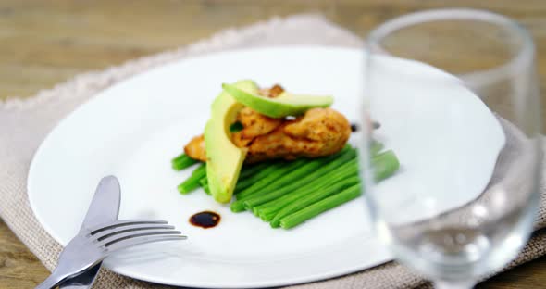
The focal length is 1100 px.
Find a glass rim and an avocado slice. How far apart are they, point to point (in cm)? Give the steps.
Glass rim: pixel (463, 16), depth ≈ 47.0 cm
Avocado slice: pixel (223, 144), depth ≈ 60.7 cm
Offset in the image plane ≈ 12.1 cm
Depth offset = 60.7 - 47.0 = 13.7 cm
Distance = √(offset in the image plane² + depth offset²) = √(12.1² + 13.7²) = 18.3 cm
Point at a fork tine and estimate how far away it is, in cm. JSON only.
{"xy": [136, 235], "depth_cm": 55.2}
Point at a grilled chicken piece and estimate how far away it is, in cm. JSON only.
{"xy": [286, 136], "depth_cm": 61.7}
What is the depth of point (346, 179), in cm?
59.7
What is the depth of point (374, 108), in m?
0.46
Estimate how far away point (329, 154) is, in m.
0.62
